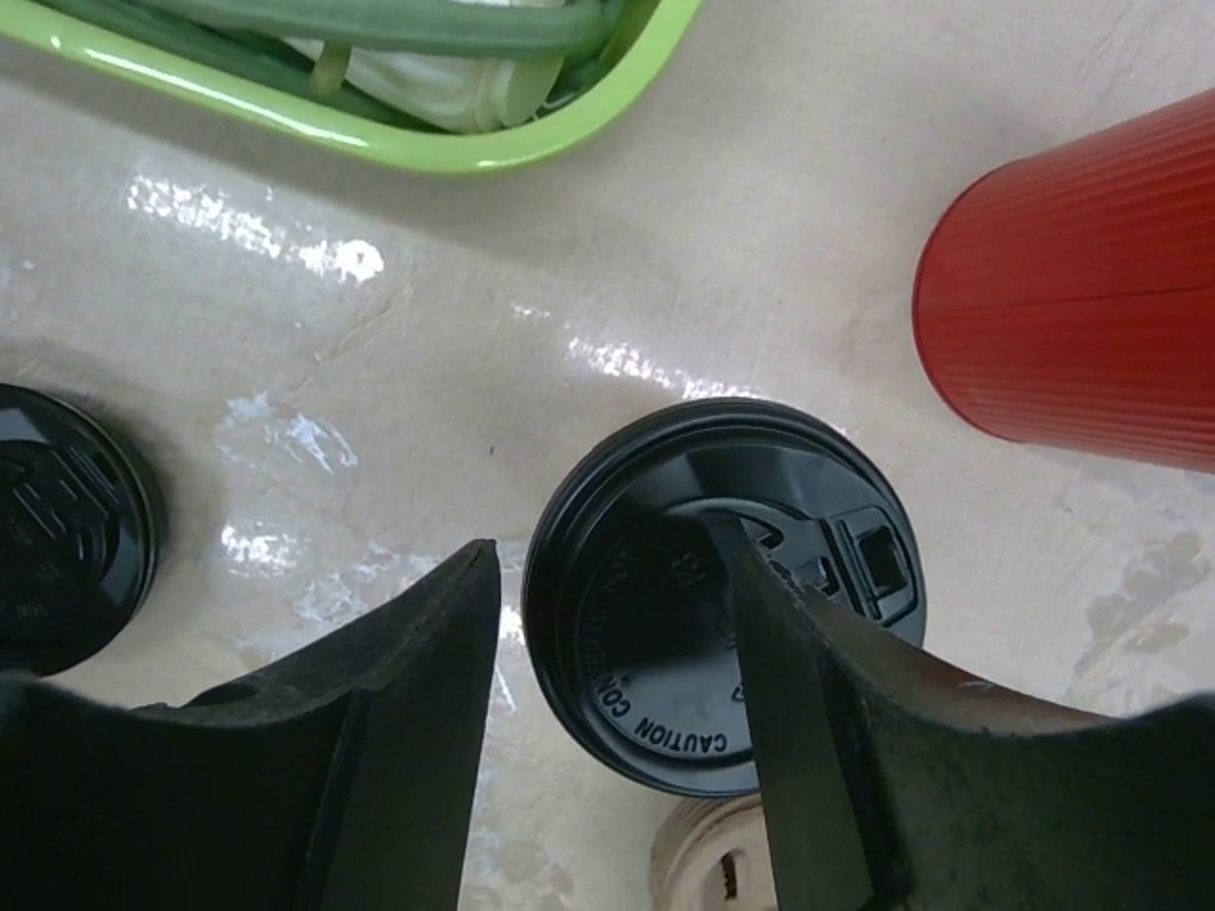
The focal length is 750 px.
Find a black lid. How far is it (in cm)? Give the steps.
Position in the image: (627, 617)
Edges: (561, 719), (861, 456)
Apparent size = √((861 - 561)² + (719 - 456)²) = 399 px
Real size ≈ 8.6 cm
Distance = focal length × real size / apparent size = 750 × 8.6 / 399 = 16.2 cm
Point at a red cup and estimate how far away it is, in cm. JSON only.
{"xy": [1065, 285], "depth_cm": 19.7}
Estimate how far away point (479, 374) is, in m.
0.257
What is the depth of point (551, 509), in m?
0.156
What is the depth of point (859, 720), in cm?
7.2
